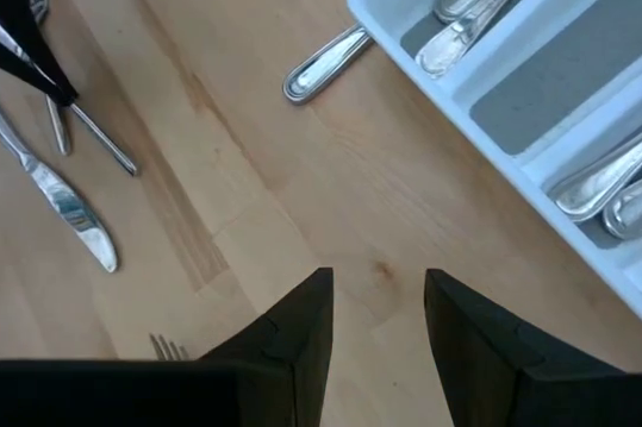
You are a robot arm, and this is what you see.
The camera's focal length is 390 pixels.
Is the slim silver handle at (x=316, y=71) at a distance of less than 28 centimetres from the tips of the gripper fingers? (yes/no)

yes

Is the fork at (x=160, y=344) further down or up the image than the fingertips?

down

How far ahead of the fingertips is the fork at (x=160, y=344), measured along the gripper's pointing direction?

9.2 centimetres

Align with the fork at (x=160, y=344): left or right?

left

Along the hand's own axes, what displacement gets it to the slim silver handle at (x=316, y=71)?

2.7 centimetres left, 5.5 centimetres up, 14.2 centimetres forward

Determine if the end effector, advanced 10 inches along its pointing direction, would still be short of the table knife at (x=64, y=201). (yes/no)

no

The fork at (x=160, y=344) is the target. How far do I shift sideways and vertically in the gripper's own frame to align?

12.1 centimetres left, 9.8 centimetres down

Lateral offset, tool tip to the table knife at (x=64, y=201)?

20.1 centimetres left

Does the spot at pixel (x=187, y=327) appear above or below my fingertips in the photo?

below

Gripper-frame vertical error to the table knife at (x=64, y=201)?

2.7 centimetres down

